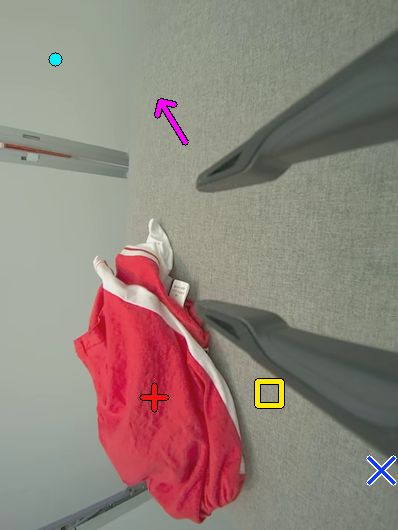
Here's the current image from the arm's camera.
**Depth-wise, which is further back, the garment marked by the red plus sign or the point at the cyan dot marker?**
the point at the cyan dot marker

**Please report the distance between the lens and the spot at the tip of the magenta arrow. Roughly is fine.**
roughly 13 inches

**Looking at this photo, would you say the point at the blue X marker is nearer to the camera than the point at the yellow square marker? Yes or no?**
yes

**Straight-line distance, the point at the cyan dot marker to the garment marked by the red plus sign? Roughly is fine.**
roughly 31 inches

